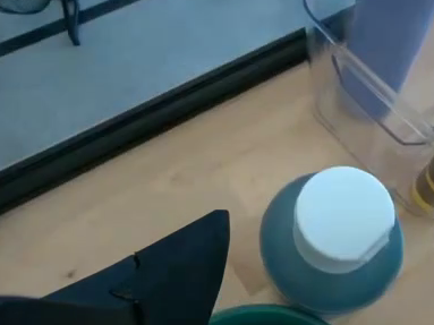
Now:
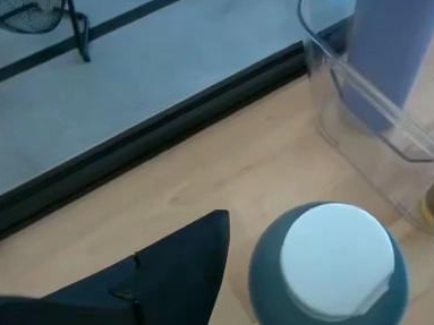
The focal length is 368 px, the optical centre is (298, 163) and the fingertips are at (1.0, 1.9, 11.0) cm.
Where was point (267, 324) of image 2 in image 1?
[277, 278]
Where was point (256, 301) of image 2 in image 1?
[268, 259]
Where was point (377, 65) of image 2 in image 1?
[376, 53]
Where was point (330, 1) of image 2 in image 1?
out of view
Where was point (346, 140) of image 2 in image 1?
[342, 125]
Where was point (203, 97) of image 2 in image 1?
[199, 83]
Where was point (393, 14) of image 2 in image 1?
[393, 5]
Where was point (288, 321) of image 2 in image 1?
[297, 273]
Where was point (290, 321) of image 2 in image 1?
[299, 273]
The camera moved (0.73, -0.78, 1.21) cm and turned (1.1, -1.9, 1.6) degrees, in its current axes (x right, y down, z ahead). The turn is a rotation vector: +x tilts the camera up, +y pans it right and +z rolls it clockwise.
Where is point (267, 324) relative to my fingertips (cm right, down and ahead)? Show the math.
In image 1: (277, 278)
Lens distortion: small
With the camera's turn undone = (277, 278) rotated by (-1.1, 1.9, -1.6) degrees = (292, 286)
Disparity in y = 286 - 324 = -38 px
Pixels from centre = 286 - 163 = 123 px
Depth = (focal length * move down - pixels from centre * move ahead) / disparity = (368 * (-0.78) - 123 * 1.21) / (-38) = (-287.04 - 148.83) / (-38) = -435.87 / (-38) = 11.5 cm
Right of the camera = (x - centre x) * depth / focal length = (267 - 298) * 11.5 / 368 = -1.0 cm
Down from the camera = (y - centre y) * depth / focal length = (324 - 163) * 11.5 / 368 = 5.0 cm
From the fingertips = (right, down, depth) - fingertips = (-1.0, 5.0, 11.5) - (1.0, 1.9, 11.0) = (-2.0, 3.1, 0.5) cm
Between the fingers? no
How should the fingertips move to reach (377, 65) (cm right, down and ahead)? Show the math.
In image 1: (376, 53)
Lens distortion: small
With the camera's turn undone = (376, 53) rotated by (-1.1, 1.9, -1.6) degrees = (385, 58)
Disparity in x = 385 - 377 = 8 px, too small to triangulate
Depth: about 22.7 cm
Right of the camera = (x - centre x) * depth / focal length = (377 - 298) * 22.7 / 368 = 4.9 cm
Down from the camera = (y - centre y) * depth / focal length = (65 - 163) * 22.7 / 368 = -6.0 cm
From the fingertips = (right, down, depth) - fingertips = (4.9, -6.0, 22.7) - (1.0, 1.9, 11.0) = (3.9, -7.9, 11.7) cm
Between the fingers? no
